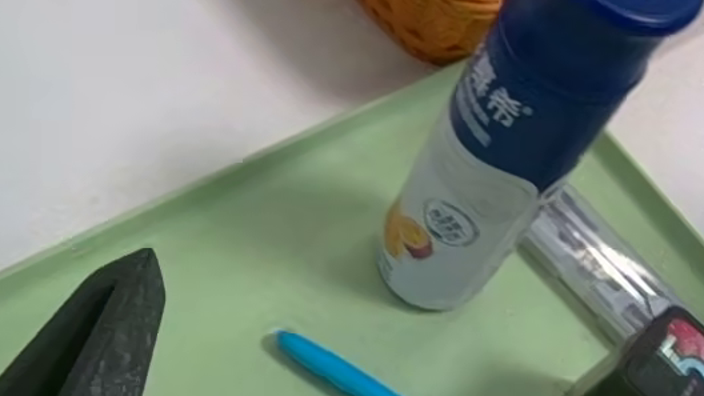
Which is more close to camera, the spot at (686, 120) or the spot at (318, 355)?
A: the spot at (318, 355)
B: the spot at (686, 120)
A
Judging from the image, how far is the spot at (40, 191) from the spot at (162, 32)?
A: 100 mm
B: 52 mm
A
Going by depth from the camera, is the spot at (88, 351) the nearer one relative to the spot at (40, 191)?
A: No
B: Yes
B
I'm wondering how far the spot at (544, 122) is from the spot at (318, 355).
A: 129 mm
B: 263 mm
A
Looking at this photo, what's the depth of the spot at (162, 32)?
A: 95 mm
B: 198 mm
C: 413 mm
C
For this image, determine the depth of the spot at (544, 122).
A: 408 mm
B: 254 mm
B
